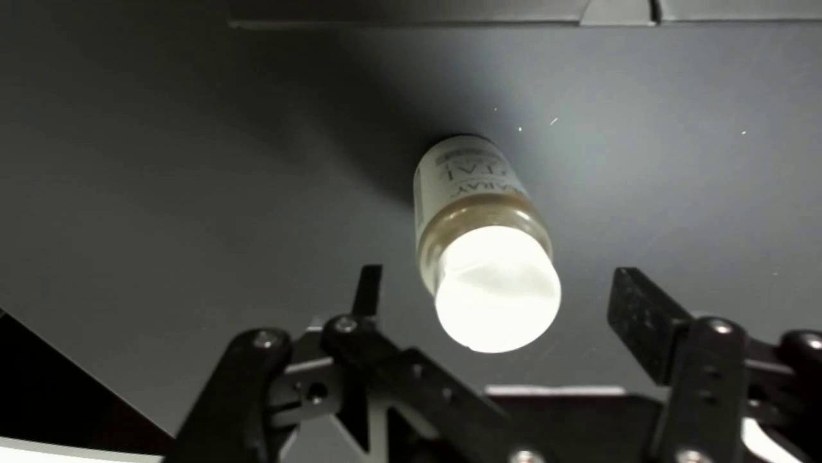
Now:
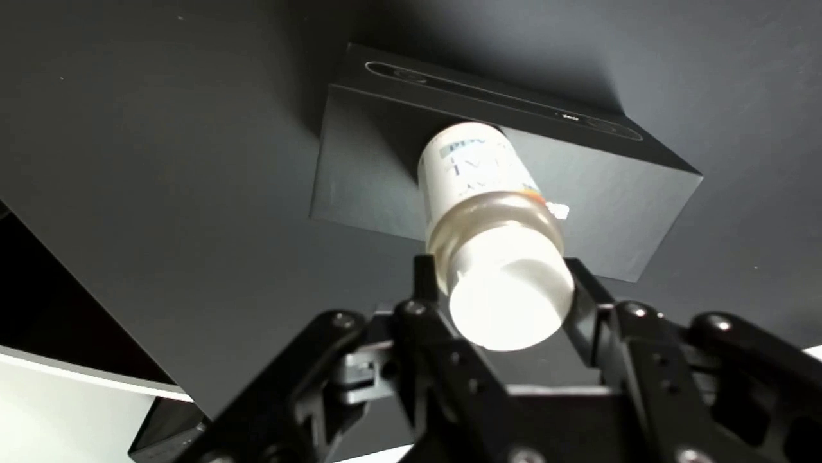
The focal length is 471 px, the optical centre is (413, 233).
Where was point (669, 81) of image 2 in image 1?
out of view
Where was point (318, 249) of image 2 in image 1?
[332, 203]
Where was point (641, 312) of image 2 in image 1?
on the gripper
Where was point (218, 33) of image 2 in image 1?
out of view
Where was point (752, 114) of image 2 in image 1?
out of view
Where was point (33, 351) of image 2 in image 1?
[86, 445]
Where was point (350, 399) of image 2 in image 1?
on the gripper
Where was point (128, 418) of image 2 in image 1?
out of view
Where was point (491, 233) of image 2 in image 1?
moved
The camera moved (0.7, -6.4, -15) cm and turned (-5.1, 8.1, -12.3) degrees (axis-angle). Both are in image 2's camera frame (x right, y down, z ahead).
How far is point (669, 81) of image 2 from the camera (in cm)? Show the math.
In image 1: out of view, so can't triangulate
Estimated depth ≈ 32.9 cm
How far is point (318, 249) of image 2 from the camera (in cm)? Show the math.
In image 1: (332, 203)
Lens distortion: small
Without the rotation = (332, 203) rotated by (5.1, -8.1, 12.3) degrees = (274, 134)
Parallax in y = 134 − 249 = -115 px
Pixels from centre = 134 − 233 = -99 px
Depth = (focal length × move down − pixels from centre × move ahead) / parallax = (471 × (-6.4) − (-99) × (-15)) / (-115) = (-3014.4 − 1485) / (-115) = -4499.4 / (-115) = 39.1 cm
